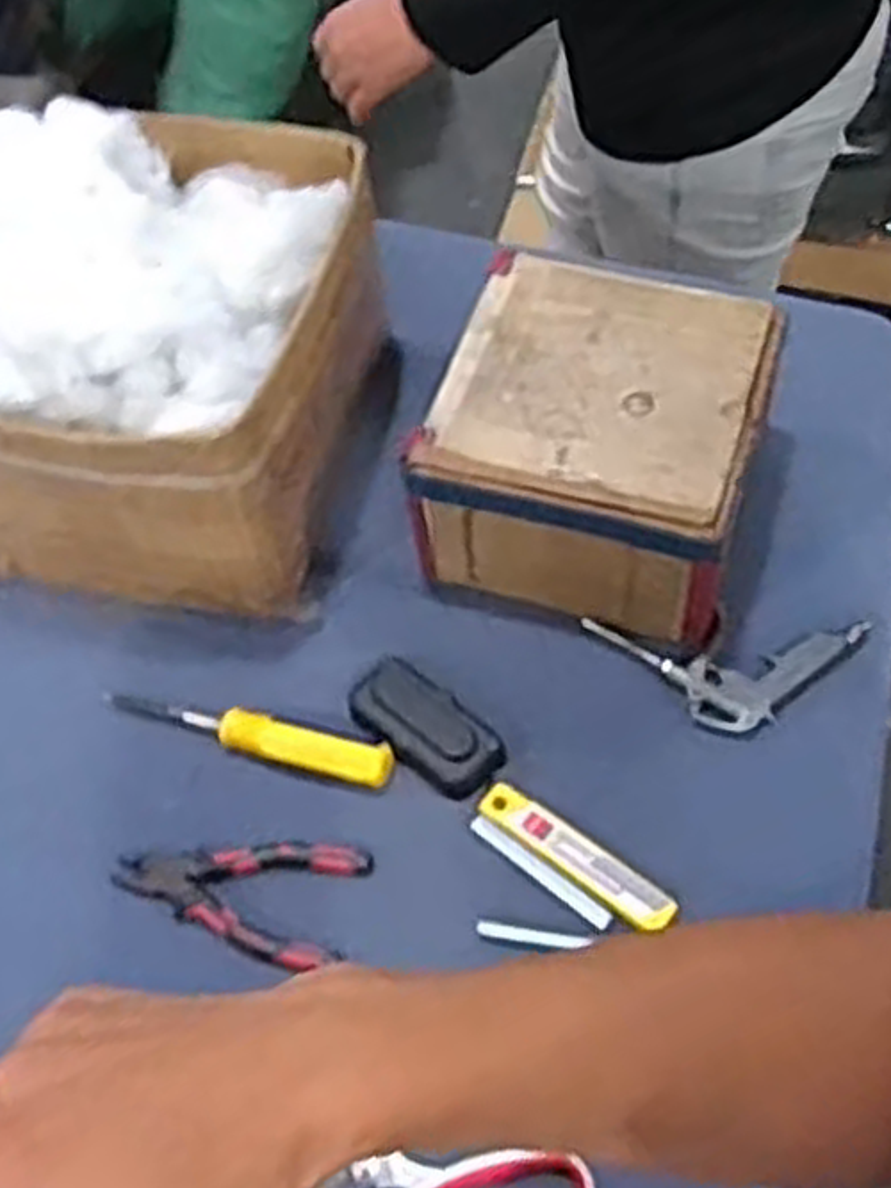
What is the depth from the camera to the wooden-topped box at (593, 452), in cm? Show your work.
Opposite edges: (621, 272), (540, 618)
Actual size parallel to the image plane ≈ 25.1 cm
Apparent size = √((621 - 540)² + (618 - 272)²) = 355 px
Focal length ≈ 1280 px
Distance from the camera = focal length × actual size / apparent size = 1280 × 25.1 / 355 = 90.5 cm
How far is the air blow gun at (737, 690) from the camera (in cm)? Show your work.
Opposite edges: (579, 626), (871, 630)
Actual size parallel to the image plane ≈ 19.5 cm
Apparent size = √((871 - 579)² + (630 - 626)²) = 292 px
Distance from the camera = focal length × actual size / apparent size = 1280 × 19.5 / 292 = 85.5 cm
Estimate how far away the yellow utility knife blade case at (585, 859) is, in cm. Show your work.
Opposite edges: (480, 797), (662, 931)
Actual size parallel to the image plane ≈ 13.8 cm
Apparent size = √((662 - 480)² + (931 - 797)²) = 226 px
Distance from the camera = focal length × actual size / apparent size = 1280 × 13.8 / 226 = 78.2 cm
